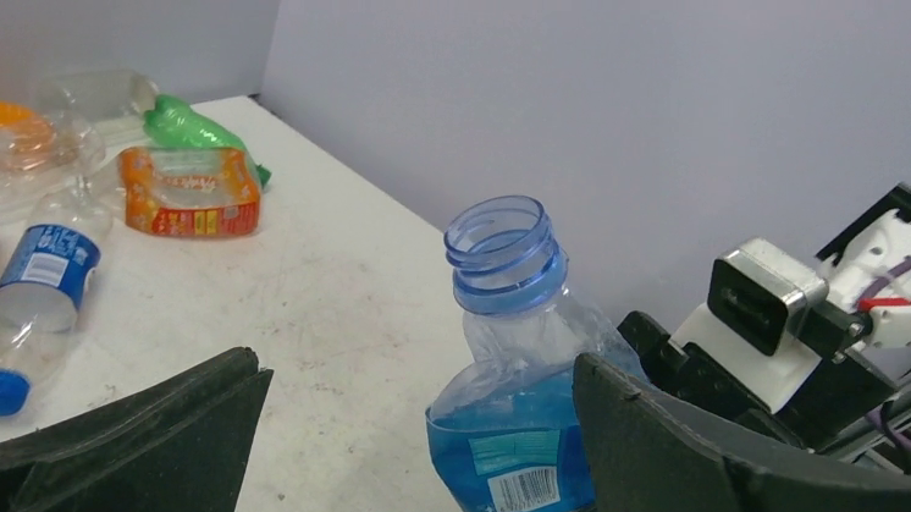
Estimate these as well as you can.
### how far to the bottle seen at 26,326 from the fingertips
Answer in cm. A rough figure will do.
40 cm.

